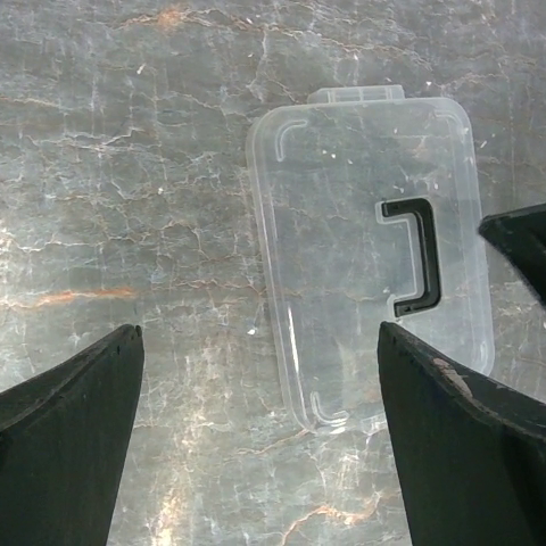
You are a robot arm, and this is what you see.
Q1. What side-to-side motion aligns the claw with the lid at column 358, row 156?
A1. Approximately 2.7 inches right.

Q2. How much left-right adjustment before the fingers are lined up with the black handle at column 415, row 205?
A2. Estimate: 4.4 inches right.

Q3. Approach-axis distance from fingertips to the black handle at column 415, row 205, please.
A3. It's 7.2 inches.

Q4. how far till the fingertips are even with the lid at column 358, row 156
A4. Close to 8.0 inches.

